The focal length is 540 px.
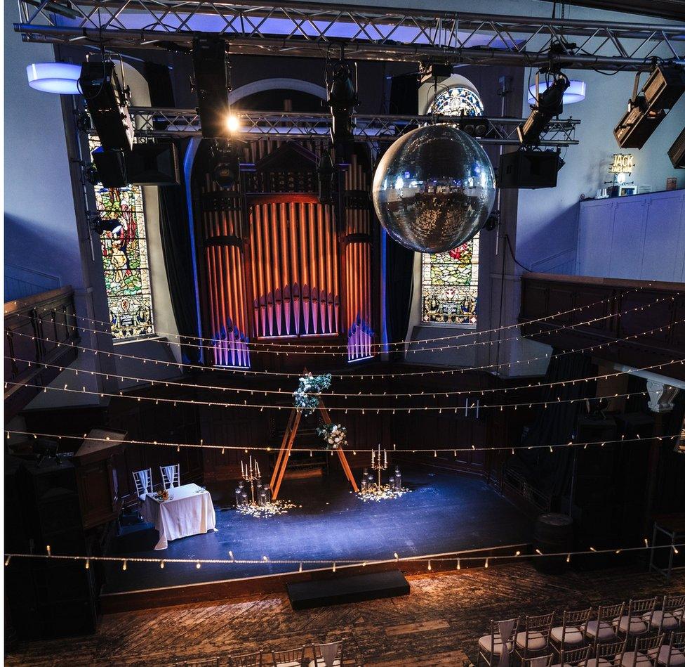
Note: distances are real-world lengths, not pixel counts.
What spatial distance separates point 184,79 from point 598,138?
741 cm

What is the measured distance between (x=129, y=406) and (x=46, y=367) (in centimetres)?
272

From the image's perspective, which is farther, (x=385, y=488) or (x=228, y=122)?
(x=385, y=488)

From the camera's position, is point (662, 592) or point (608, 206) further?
point (608, 206)

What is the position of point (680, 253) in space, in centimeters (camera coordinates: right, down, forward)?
(469, -111, 754)

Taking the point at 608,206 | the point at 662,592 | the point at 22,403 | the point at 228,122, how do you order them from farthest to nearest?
the point at 608,206 → the point at 662,592 → the point at 22,403 → the point at 228,122

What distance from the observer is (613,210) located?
8.82 m

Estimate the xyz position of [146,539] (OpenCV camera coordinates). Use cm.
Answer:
(-298, 313, 827)

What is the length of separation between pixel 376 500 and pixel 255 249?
497cm

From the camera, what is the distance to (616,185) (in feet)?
30.1

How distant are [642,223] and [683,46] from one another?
3776 millimetres

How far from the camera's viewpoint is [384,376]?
36.2ft

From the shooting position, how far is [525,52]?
5.18 m

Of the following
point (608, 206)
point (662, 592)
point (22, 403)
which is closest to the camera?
point (22, 403)

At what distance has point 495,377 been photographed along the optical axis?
10.1m

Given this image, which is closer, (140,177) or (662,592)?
(140,177)

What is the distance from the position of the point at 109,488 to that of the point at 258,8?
6.01 meters

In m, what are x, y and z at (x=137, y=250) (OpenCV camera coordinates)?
(-3.72, -1.50, 9.85)

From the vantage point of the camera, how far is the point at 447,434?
35.5ft

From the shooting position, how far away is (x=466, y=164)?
1.90 m

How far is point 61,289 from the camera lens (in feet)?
25.5

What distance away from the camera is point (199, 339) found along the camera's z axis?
10.1 metres

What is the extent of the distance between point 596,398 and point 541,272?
2.37 m
